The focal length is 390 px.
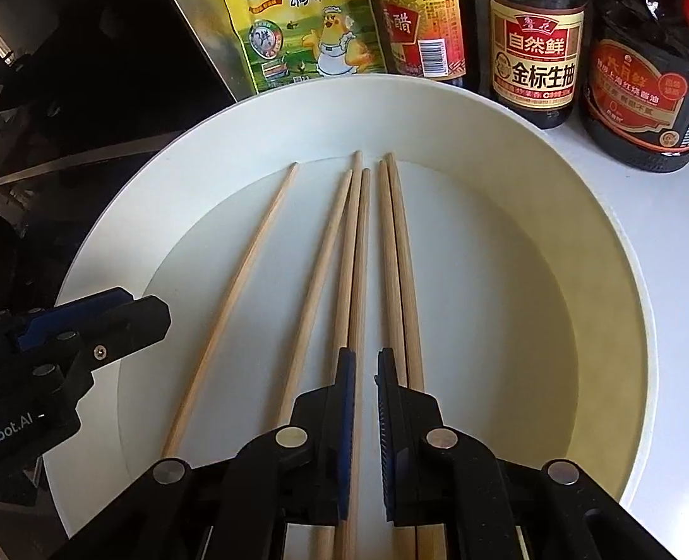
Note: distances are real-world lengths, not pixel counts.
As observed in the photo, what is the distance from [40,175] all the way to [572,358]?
28.79 inches

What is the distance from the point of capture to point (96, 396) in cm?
19.7

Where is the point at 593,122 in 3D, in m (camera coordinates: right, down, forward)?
(0.170, -0.108, 0.212)

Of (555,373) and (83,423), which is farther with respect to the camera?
(83,423)

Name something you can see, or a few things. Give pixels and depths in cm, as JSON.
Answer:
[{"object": "large white plate", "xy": [615, 247], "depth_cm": 11.4}]

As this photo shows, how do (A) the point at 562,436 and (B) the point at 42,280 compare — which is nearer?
(A) the point at 562,436

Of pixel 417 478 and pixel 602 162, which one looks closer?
pixel 417 478

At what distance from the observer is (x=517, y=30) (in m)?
0.177

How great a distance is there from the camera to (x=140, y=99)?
0.314 m

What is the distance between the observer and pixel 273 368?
0.191 m

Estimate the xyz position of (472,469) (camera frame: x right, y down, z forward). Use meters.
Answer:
(0.025, 0.038, 0.068)

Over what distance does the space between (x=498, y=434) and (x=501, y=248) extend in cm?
9.1

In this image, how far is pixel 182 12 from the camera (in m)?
0.221

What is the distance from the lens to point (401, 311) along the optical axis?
7.13 inches

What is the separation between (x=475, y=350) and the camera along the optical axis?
0.167 m

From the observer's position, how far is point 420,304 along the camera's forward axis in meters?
0.184

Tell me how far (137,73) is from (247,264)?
23.1cm

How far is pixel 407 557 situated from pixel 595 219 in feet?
0.509
